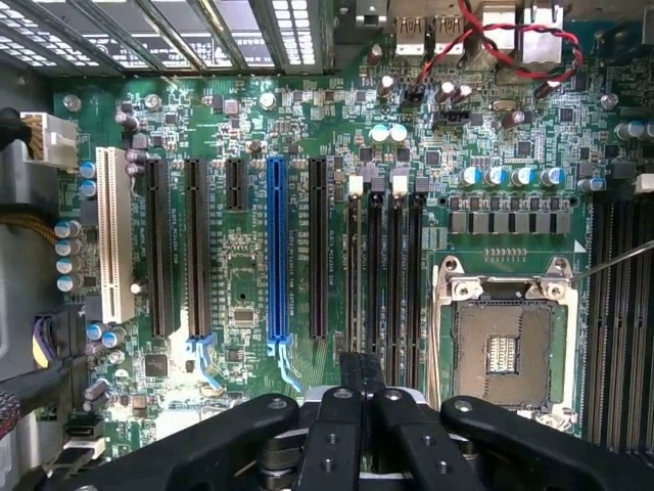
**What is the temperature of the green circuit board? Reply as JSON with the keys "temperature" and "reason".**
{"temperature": null, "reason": "A photo can't show how warm the board is."}

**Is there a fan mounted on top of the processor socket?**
No, there isn't.

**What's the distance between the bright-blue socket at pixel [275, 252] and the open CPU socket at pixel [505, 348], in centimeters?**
Approx. 13cm

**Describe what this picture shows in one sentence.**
A black gripper reaches in from the bottom over a green computer motherboard that has several expansion slots, memory slots and an empty processor socket.

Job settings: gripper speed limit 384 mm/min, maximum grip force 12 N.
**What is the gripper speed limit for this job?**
384 mm/min

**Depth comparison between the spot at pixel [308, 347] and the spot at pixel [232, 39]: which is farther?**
The spot at pixel [308, 347]

